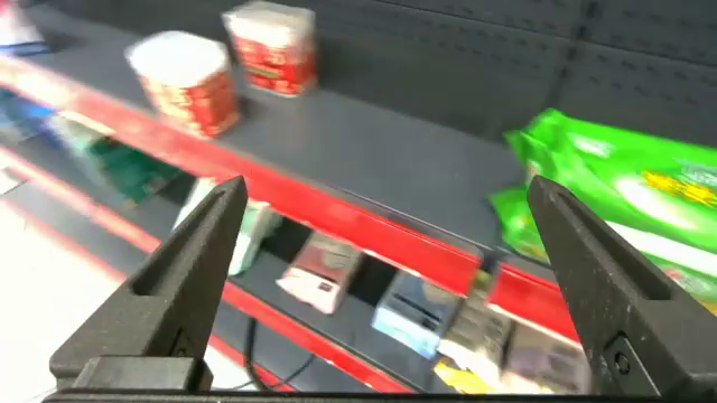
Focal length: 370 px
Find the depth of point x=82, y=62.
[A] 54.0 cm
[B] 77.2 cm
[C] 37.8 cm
[A]
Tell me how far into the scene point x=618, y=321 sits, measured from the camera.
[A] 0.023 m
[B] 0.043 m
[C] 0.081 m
[C]
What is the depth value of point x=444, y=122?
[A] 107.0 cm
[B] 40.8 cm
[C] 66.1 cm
[B]
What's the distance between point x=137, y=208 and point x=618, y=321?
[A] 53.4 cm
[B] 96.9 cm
[B]
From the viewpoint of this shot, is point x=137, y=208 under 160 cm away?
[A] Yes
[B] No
[A]
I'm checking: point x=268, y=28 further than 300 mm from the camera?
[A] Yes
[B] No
[A]
